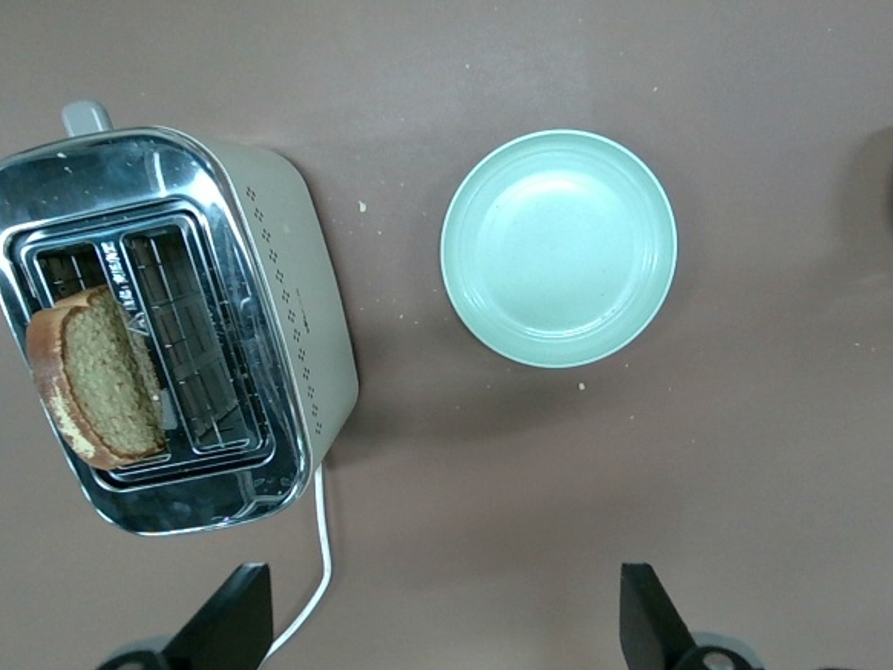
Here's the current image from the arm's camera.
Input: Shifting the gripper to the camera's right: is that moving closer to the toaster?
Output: no
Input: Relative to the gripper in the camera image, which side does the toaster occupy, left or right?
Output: left
